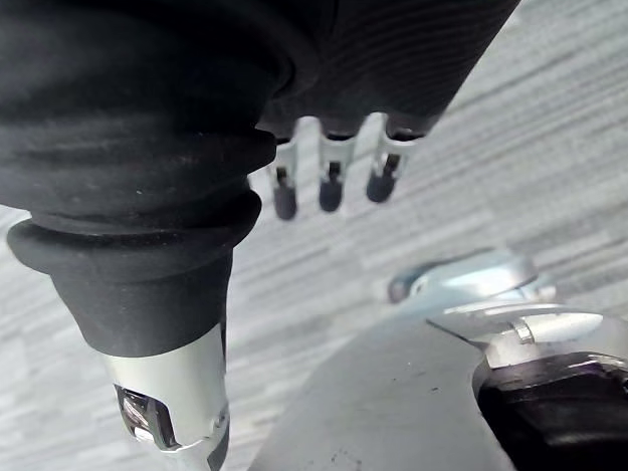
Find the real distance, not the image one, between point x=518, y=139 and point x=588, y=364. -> ~43.5 cm
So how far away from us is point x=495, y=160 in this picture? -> ~47.1 cm
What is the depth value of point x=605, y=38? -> ~44.0 cm
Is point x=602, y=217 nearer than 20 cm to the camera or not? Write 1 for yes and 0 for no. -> 0
